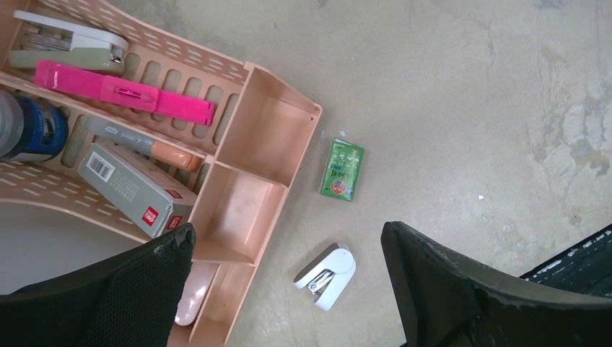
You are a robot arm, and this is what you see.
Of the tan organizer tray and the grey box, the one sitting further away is the tan organizer tray.
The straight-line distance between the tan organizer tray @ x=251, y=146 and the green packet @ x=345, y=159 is 10 centimeters.
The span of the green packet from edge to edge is 3 centimeters.
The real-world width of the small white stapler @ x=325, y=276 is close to 6 centimeters.
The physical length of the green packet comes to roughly 6 centimeters.
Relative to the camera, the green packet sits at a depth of 31 centimeters.
